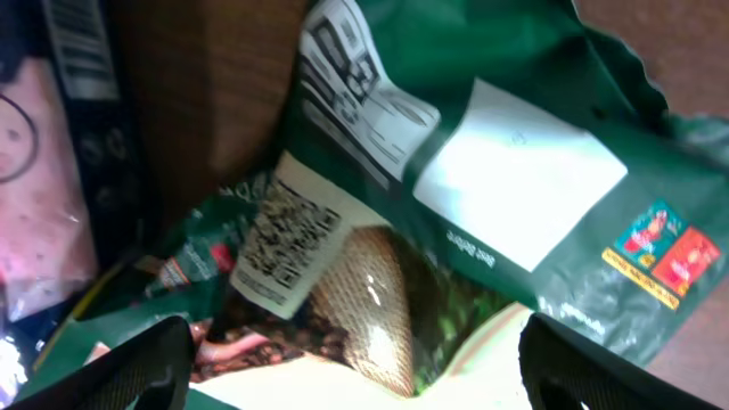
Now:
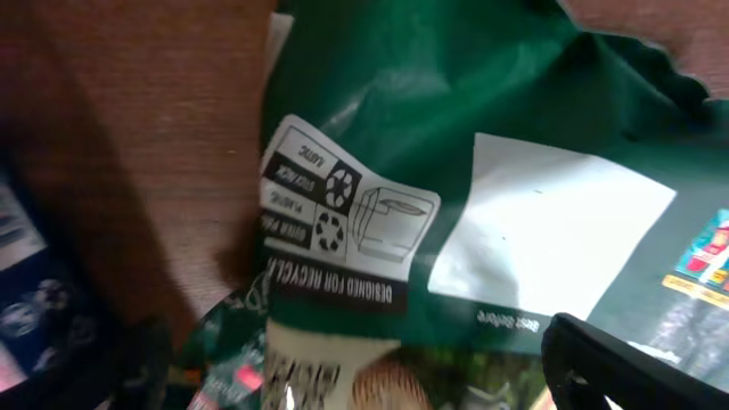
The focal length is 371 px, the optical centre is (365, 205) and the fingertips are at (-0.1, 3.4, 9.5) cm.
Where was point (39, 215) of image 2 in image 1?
[121, 71]
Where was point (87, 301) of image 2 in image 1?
[138, 164]
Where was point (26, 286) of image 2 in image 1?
[102, 124]
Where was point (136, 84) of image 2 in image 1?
out of view
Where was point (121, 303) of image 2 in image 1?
[161, 182]
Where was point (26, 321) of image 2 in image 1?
[96, 153]
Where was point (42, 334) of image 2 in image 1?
[104, 173]
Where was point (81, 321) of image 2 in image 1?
[132, 179]
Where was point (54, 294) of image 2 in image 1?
[117, 144]
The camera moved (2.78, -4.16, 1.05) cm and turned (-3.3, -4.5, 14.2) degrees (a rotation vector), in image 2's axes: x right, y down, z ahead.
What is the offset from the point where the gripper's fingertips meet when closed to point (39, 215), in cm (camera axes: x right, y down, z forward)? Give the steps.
In image 1: (121, 71)
Lens distortion: small
Without the rotation = (121, 71) rotated by (3.3, 4.5, -14.2) degrees = (130, 113)
Shift in y = 113 - 215 = -102 px
Pixels from centre = 113 - 205 = -92 px
Depth = (focal length × move down - pixels from centre × move ahead) / shift = (371 × (-4.16) - (-92) × 1.05) / (-102) = (-1543.36 - (-96.6)) / (-102) = -1446.76 / (-102) = 14.2 cm
Right of the camera ≈ -12.7 cm
Down from the camera ≈ 0.4 cm
Offset = (right, down, depth) - fingertips = (-12.7, 0.4, 14.2) - (-0.1, 3.4, 9.5) = (-12.6, -3.0, 4.7) cm
Between the fingers? no
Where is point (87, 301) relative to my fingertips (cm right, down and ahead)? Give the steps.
In image 1: (138, 164)
Lens distortion: small
Without the rotation = (138, 164) rotated by (3.3, 4.5, -14.2) degrees = (170, 196)
Shift in y = 196 - 301 = -105 px
Pixels from centre = 196 - 205 = -9 px
Depth = (focal length × move down - pixels from centre × move ahead) / shift = (371 × (-4.16) - (-9) × 1.05) / (-105) = (-1543.36 - (-9.45)) / (-105) = -1533.91 / (-105) = 14.6 cm
Right of the camera ≈ -11.1 cm
Down from the camera ≈ 3.8 cm
Offset = (right, down, depth) - fingertips = (-11.1, 3.8, 14.6) - (-0.1, 3.4, 9.5) = (-11.0, 0.4, 5.1) cm
Between the fingers? no
